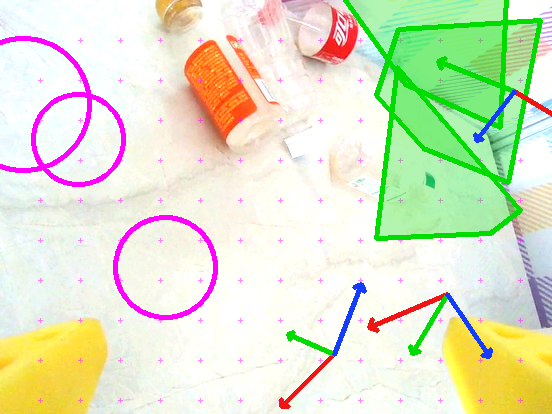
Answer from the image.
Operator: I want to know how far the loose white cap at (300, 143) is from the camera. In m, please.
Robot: Along the camera's viewing axis, the loose white cap at (300, 143) is 0.346 metres out.
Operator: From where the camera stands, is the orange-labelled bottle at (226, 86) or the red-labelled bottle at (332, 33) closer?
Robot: Between the orange-labelled bottle at (226, 86) and the red-labelled bottle at (332, 33), the one more in the foreground is the orange-labelled bottle.
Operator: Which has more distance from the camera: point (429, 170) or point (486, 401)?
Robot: Checking point (486, 401) against point (429, 170), the farther from the camera turns out to be point (429, 170).
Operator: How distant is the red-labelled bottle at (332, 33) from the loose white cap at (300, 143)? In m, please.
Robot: The actual distance between the loose white cap at (300, 143) and the red-labelled bottle at (332, 33) is close to 0.156 metres.
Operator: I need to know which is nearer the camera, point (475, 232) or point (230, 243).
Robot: Looking at point (475, 232) and point (230, 243), the camera sits closer to point (230, 243).
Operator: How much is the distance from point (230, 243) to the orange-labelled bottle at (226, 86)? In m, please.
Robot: Point (230, 243) and the orange-labelled bottle at (226, 86) are 0.131 metres apart.
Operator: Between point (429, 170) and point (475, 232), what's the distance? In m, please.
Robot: A straight line from point (429, 170) to point (475, 232) would be 0.129 metres long.
